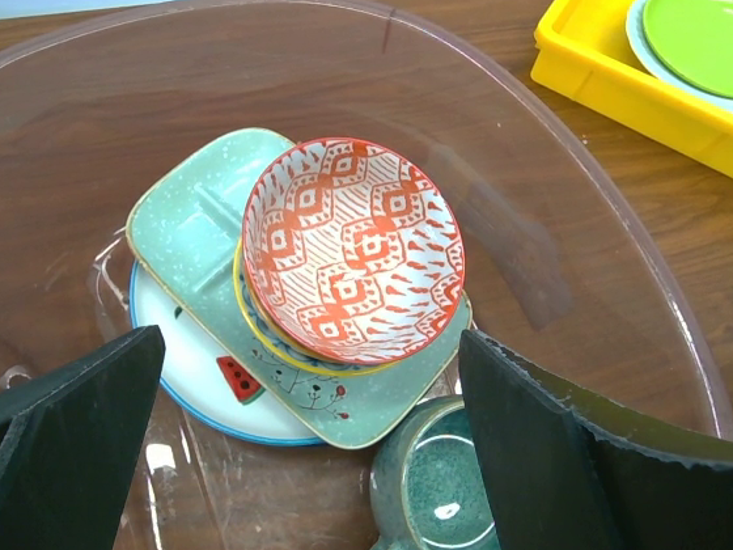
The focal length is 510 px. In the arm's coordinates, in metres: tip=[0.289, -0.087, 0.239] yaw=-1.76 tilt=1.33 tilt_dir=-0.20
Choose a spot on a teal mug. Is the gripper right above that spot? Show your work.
Teal mug: pixel (431, 511)
Going straight down, the gripper lands at: (310, 434)
Gap right in the image ≈ 0.078 m
Gap up in the image ≈ -0.040 m
Image right, in the arm's axes = (cos(yaw), sin(yaw)) = (cos(-1.76), sin(-1.76)) = (-0.188, -0.982)
Image up, in the arm's axes = (-sin(yaw), cos(yaw)) = (0.982, -0.188)
Move = gap right · image right + gap up · image up = 0.078 · (-0.188, -0.982) + (-0.040) · (0.982, -0.188) = (-0.054, -0.069) m
Target = tip + move = (0.289, -0.087) + (-0.054, -0.069) = (0.235, -0.156) m
Distance to move = √((-0.054)² + (-0.069)²) = 0.088 m
Lined up (within 0.02 m)? 0.088 ≥ 0.02, so no
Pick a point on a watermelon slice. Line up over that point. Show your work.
Watermelon slice: pixel (245, 386)
Going straight down, the gripper lands at: (310, 434)
Gap right in the image ≈ -0.040 m
Gap up in the image ≈ 0.028 m
Image right, in the arm's axes = (cos(yaw), sin(yaw)) = (cos(-1.76), sin(-1.76)) = (-0.188, -0.982)
Image up, in the arm's axes = (-sin(yaw), cos(yaw)) = (0.982, -0.188)
Move = gap right · image right + gap up · image up = -0.040 · (-0.188, -0.982) + 0.028 · (0.982, -0.188) = (0.035, 0.034) m
Target = tip + move = (0.289, -0.087) + (0.035, 0.034) = (0.324, -0.053) m
Distance to move = √(0.035² + 0.034²) = 0.049 m
Already lined up (within 0.02 m)? 0.049 ≥ 0.02, so no
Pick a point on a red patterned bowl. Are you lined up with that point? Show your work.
Red patterned bowl: pixel (356, 258)
Going straight down, the gripper lands at: (310, 434)
Gap right in the image ≈ 0.025 m
Gap up in the image ≈ 0.091 m
Image right, in the arm's axes = (cos(yaw), sin(yaw)) = (cos(-1.76), sin(-1.76)) = (-0.188, -0.982)
Image up, in the arm's axes = (-sin(yaw), cos(yaw)) = (0.982, -0.188)
Move = gap right · image right + gap up · image up = 0.025 · (-0.188, -0.982) + 0.091 · (0.982, -0.188) = (0.085, -0.042) m
Target = tip + move = (0.289, -0.087) + (0.085, -0.042) = (0.374, -0.129) m
Distance to move = √(0.085² + (-0.042)²) = 0.095 m
Lined up (within 0.02 m)? 0.095 ≥ 0.02, so no
